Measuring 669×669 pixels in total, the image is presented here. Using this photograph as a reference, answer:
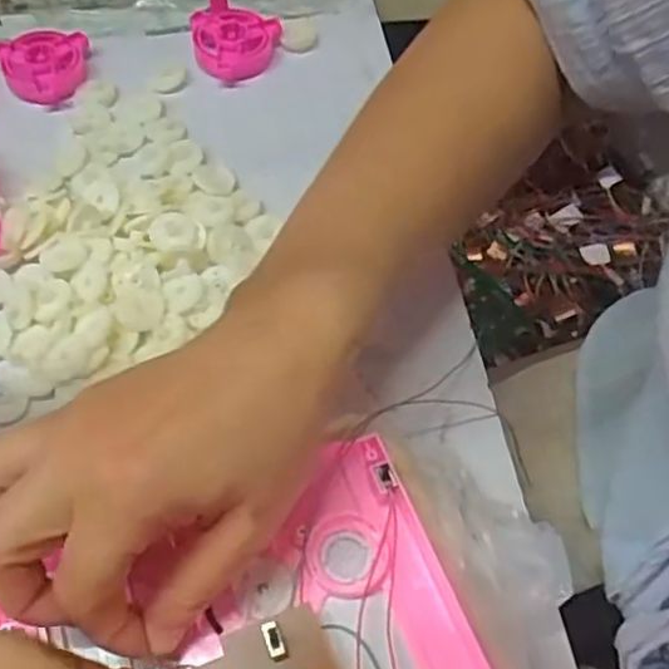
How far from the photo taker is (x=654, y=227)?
848mm

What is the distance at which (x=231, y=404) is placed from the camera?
25.0 centimetres

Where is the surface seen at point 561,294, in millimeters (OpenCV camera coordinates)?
(231, -40, 831)

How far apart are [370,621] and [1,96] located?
1.206 ft

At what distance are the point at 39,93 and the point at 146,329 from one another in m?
0.18

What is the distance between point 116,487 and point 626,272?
71.4 centimetres

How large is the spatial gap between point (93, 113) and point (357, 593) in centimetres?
31.0

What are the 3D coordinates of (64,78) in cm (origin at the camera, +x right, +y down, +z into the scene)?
(-15.8, -15.0, 45.6)

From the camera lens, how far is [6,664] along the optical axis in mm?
195

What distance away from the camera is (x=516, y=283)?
83.2 cm

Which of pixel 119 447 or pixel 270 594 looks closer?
pixel 119 447

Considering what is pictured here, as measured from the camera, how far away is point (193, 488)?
23.8cm

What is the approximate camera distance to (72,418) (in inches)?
9.91

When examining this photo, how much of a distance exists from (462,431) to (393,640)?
0.374 ft

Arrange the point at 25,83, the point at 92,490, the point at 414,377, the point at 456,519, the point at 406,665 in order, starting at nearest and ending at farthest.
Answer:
the point at 92,490 → the point at 406,665 → the point at 456,519 → the point at 414,377 → the point at 25,83

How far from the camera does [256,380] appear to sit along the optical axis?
0.26m

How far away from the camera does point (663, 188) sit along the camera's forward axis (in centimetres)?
89.0

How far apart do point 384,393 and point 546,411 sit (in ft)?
0.43

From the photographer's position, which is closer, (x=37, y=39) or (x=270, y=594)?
(x=270, y=594)

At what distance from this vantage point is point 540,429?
449 millimetres

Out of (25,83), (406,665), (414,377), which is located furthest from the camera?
(25,83)

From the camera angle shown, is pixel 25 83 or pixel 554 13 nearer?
pixel 554 13

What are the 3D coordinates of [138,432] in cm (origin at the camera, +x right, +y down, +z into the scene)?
(-6.1, 3.0, 24.0)
